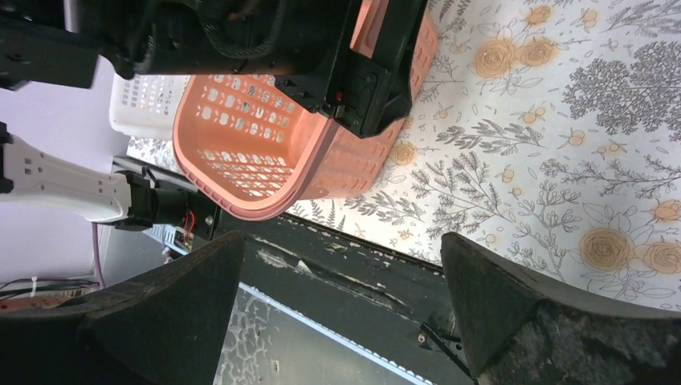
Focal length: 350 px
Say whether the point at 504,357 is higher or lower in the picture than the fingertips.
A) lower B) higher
A
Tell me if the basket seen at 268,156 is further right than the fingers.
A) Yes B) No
B
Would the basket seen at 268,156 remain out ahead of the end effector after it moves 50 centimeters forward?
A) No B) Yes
A
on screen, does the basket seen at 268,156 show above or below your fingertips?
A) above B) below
A
